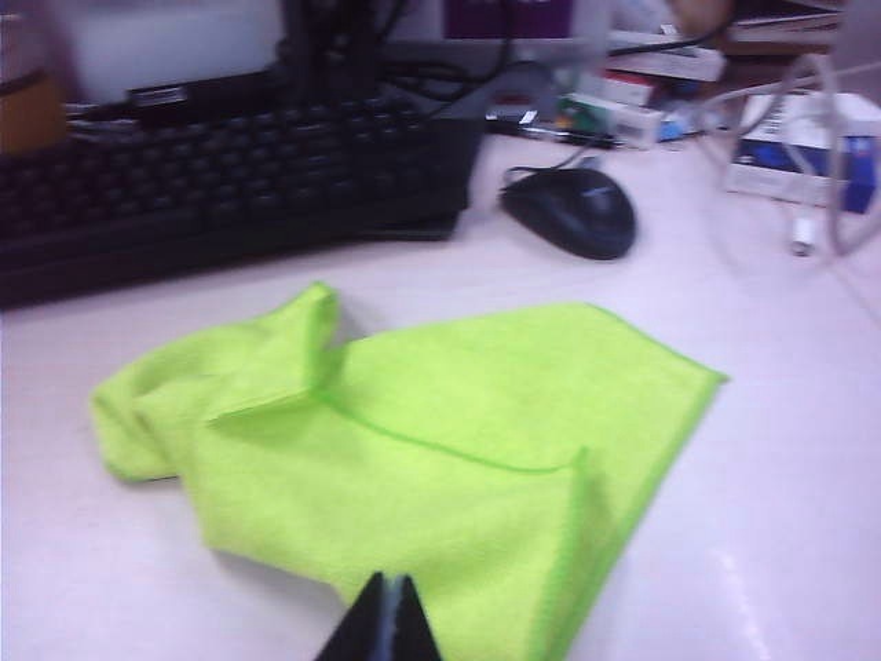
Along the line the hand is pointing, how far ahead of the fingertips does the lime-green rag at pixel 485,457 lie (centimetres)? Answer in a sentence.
The gripper's remaining advance to be level with the lime-green rag at pixel 485,457 is 13.6 centimetres.
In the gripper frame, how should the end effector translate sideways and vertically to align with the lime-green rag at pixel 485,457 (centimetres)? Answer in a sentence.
To line the gripper up with the lime-green rag at pixel 485,457 in its own frame, it should move 2.2 centimetres to the right and 9.1 centimetres down.
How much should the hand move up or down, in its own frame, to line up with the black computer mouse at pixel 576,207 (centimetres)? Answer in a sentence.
In the tool frame, the vertical correction needed to align with the black computer mouse at pixel 576,207 is 4.1 centimetres down.
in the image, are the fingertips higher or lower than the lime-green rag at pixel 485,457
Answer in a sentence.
In the image, the fingertips appear lower than the lime-green rag at pixel 485,457.
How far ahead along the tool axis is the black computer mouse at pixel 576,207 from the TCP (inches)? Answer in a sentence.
The forward distance from the fingertips along the approach axis to the black computer mouse at pixel 576,207 is 12.4 inches.
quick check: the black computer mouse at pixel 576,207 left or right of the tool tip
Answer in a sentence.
To line up with the black computer mouse at pixel 576,207, the gripper must shift right.
